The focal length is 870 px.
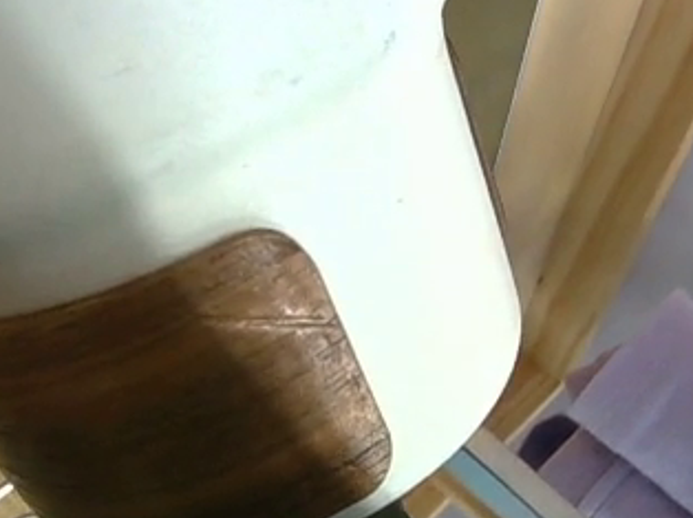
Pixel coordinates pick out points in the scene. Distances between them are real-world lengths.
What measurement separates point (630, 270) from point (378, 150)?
48.7cm

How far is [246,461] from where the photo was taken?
8.4 centimetres

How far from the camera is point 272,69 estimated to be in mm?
70

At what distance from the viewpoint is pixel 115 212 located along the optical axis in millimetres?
70

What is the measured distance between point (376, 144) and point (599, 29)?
1.081 feet

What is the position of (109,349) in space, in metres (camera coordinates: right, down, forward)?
(-0.021, 0.008, 0.077)

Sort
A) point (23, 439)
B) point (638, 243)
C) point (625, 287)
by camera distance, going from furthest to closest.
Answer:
point (625, 287), point (638, 243), point (23, 439)

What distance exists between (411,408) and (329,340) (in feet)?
0.046

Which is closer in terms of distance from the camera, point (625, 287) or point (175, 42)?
point (175, 42)

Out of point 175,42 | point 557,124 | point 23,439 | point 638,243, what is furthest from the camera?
point 638,243

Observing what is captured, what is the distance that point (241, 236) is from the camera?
74mm

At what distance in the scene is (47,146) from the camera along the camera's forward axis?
0.066 metres

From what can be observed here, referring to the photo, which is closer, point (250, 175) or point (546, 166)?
point (250, 175)

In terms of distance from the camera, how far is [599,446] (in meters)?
0.290

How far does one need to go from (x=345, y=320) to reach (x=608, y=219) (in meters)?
0.444

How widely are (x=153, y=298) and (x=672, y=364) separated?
0.226 metres

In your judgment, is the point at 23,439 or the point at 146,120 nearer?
the point at 146,120

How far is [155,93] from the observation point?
2.61 inches

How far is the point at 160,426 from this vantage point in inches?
3.20

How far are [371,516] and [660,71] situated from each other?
1.207 feet

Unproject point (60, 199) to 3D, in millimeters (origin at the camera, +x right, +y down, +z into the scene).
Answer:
(-22, -4, 68)

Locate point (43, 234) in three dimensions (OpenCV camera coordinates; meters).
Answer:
(-0.024, -0.002, 0.070)

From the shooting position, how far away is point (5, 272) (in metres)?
0.073
